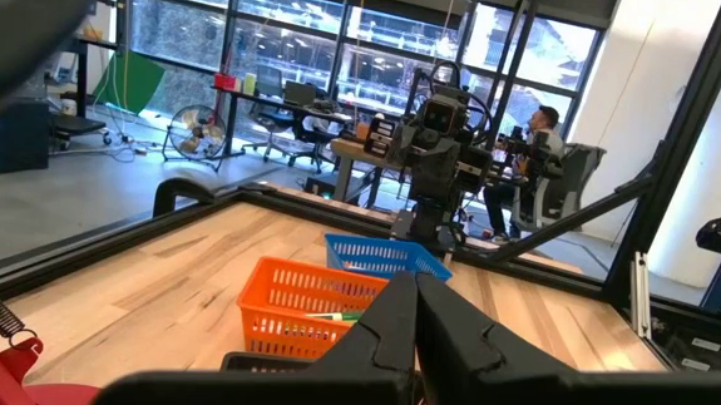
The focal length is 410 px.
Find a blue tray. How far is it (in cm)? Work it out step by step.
Location: (371, 256)
Endpoints: (327, 252), (442, 264)
Size in pixels = √((442 − 327)² + (264 − 252)²) = 116 px
Actual size ≈ 16.0 cm
Depth = focal length × actual size / size in pixels = 410 × 16.0 / 116 = 56.6 cm
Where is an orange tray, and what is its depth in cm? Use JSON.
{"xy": [291, 290], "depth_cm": 45.9}
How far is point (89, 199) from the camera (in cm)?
272.4
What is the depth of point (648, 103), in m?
3.485
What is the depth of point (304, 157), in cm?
421.4
